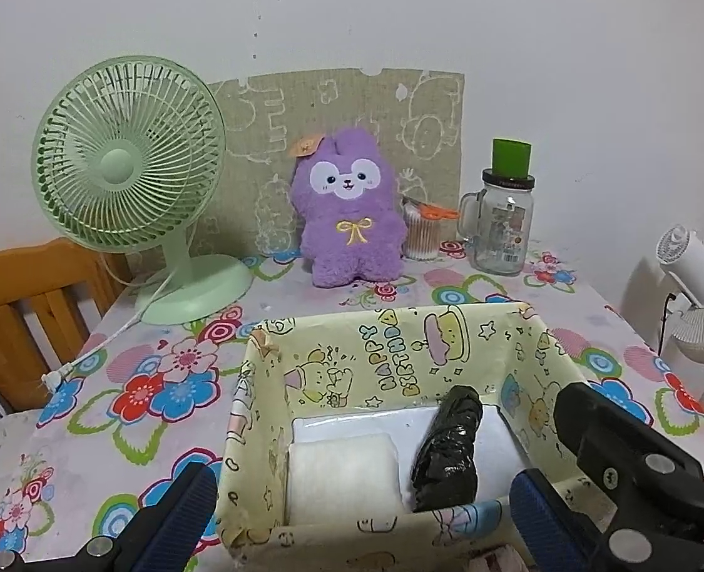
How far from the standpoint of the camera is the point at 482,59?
0.50 metres

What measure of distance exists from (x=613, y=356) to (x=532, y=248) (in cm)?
29.3

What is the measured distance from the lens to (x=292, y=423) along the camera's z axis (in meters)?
0.28

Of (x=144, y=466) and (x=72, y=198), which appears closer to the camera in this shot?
(x=144, y=466)

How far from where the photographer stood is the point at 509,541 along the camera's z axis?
13.4 cm

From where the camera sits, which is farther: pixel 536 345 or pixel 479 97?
pixel 479 97

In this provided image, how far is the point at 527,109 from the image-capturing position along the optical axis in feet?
1.78

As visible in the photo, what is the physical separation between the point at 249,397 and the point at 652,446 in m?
0.18

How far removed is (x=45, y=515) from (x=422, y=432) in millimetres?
327

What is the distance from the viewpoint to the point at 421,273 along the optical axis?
0.53 m

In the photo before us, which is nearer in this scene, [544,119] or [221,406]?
[221,406]

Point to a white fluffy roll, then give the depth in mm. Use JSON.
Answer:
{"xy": [340, 476], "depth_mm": 212}

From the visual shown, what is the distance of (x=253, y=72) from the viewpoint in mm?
488

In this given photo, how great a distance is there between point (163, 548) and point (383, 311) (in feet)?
0.67

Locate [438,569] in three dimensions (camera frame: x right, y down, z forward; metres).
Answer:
(0.041, 0.132, 0.142)

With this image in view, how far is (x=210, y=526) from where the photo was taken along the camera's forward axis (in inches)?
8.33

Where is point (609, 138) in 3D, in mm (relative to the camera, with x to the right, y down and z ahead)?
(466, -300, 563)

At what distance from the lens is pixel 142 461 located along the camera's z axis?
261mm
